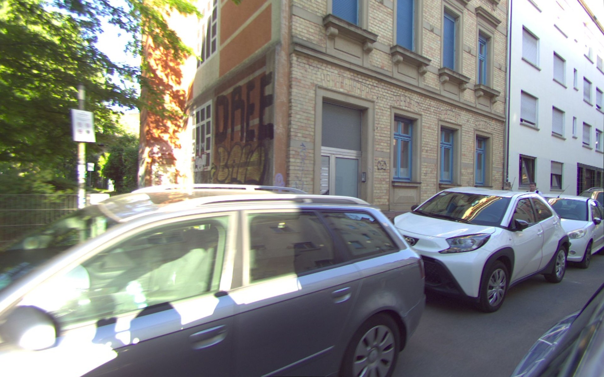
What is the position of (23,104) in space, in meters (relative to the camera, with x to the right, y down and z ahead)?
(-5.34, -1.52, 6.08)

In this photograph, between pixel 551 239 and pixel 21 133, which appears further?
pixel 21 133

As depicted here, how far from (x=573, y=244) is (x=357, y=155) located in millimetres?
4715

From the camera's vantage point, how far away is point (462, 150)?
10518mm

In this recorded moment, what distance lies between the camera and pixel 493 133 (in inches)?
464

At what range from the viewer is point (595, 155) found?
2012 centimetres

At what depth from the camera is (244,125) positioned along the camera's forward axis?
7.60 m

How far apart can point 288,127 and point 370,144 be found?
2.43 metres

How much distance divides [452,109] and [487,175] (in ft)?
11.4

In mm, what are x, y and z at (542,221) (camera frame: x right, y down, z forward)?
(3800, 543, 4860)

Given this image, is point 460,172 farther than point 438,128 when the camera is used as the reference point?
Yes

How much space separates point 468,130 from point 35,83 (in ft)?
38.4

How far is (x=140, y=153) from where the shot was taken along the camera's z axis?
12599mm

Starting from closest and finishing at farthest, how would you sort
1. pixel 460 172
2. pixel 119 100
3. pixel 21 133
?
1. pixel 119 100
2. pixel 21 133
3. pixel 460 172

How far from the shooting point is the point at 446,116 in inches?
392

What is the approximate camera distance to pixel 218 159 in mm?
9038

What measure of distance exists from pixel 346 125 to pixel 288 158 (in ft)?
7.58

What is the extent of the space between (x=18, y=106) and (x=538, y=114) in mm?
18730

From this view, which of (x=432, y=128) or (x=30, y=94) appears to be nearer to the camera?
(x=30, y=94)

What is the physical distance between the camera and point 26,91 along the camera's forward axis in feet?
17.5

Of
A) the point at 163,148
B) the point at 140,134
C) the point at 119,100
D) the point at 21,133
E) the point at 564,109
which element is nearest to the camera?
the point at 119,100

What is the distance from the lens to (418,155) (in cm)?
917

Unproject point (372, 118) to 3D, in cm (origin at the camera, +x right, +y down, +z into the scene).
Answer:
(189, -162, 792)
